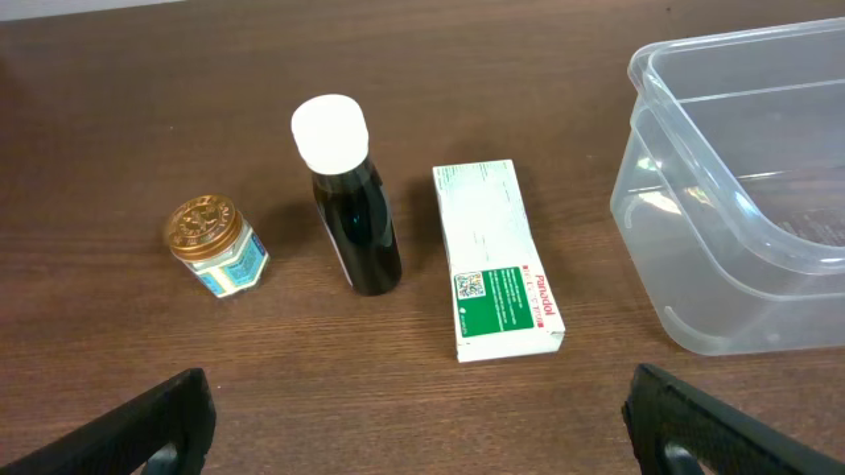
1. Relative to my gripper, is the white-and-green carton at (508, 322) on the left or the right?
Right.
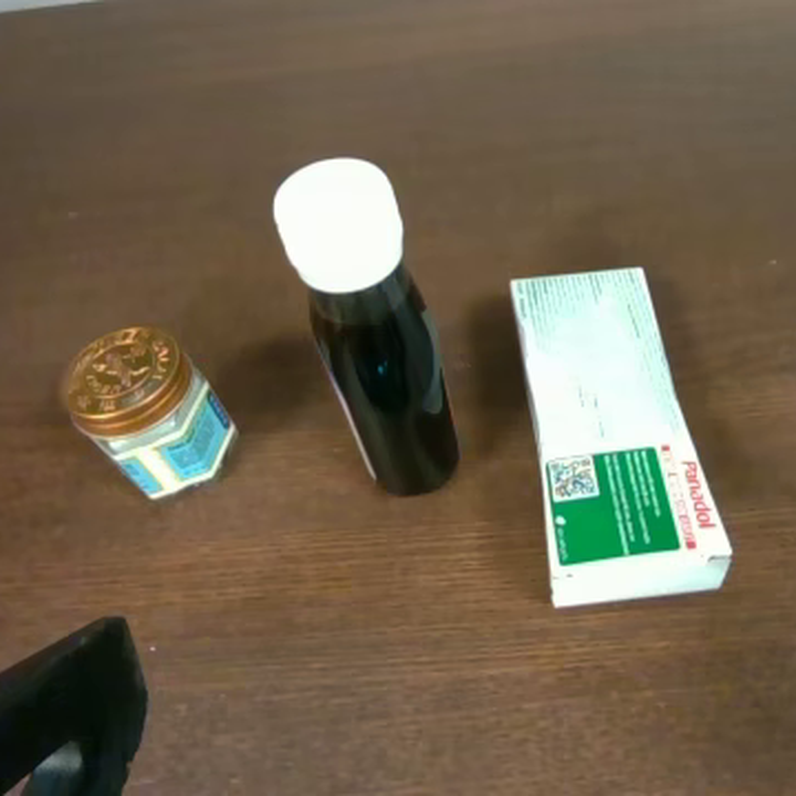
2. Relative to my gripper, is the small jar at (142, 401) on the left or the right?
Left.
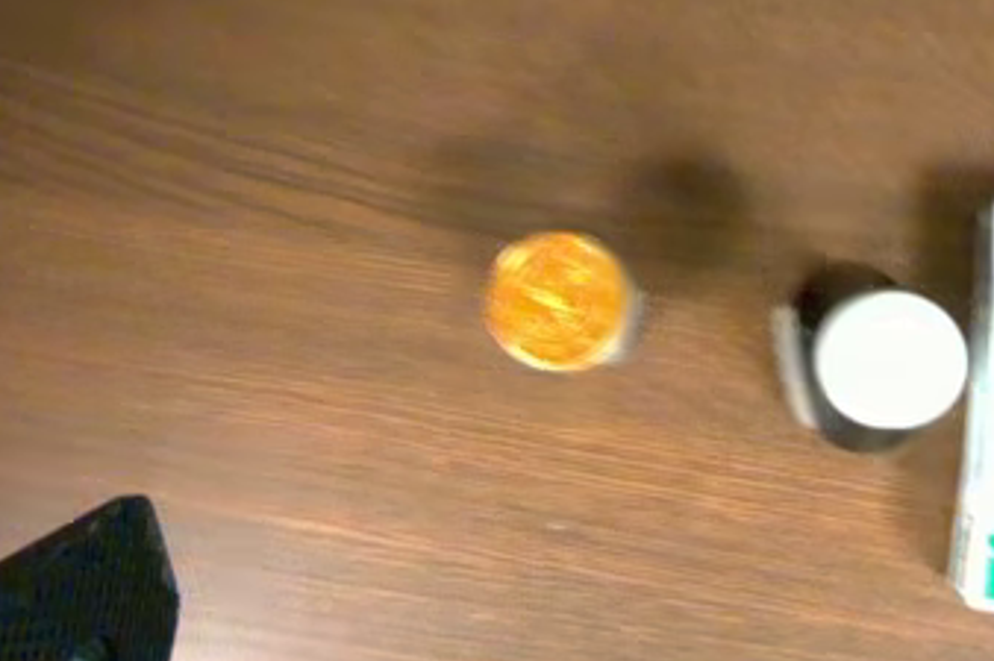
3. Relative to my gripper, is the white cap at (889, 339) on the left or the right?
Right.
